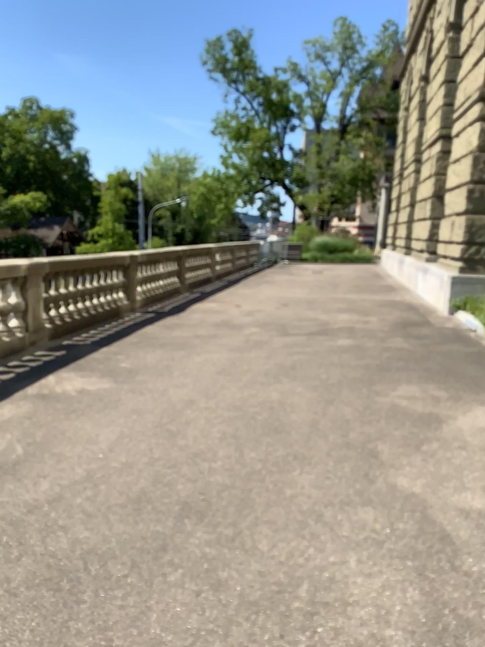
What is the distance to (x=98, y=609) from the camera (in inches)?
81.4

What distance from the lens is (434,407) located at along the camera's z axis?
13.9 ft

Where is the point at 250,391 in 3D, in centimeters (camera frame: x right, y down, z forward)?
(8, 69, 480)

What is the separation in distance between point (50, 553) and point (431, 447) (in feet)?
8.00

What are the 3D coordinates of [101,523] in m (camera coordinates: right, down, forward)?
(-0.70, 1.03, 2.63)

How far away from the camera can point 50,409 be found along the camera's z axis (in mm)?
4387

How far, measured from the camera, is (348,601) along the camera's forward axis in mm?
2115

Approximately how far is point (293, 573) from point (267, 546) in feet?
0.71

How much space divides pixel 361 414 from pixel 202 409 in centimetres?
128

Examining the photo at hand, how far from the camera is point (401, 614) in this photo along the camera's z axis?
6.70ft

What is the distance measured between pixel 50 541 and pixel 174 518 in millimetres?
594

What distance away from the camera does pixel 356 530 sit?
2.59 metres

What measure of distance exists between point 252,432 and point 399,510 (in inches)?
50.6

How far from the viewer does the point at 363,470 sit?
3219 mm

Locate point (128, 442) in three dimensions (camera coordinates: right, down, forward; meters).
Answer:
(-0.77, 0.87, 3.62)

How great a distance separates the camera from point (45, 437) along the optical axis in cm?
369

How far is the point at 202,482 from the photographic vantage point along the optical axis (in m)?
3.05
